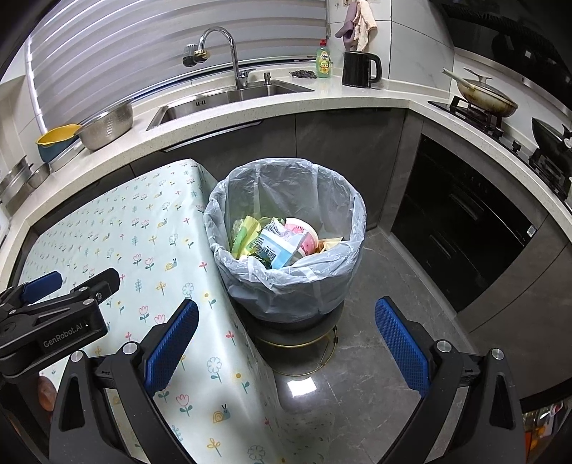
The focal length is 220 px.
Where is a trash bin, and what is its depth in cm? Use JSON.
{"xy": [286, 286], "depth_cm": 25.3}
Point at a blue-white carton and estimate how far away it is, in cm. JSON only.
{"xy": [275, 246], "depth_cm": 33.5}
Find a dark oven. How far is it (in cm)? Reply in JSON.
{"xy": [465, 228], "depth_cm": 66.6}
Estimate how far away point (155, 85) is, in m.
0.74
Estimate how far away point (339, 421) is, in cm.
64.0
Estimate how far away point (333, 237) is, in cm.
45.4
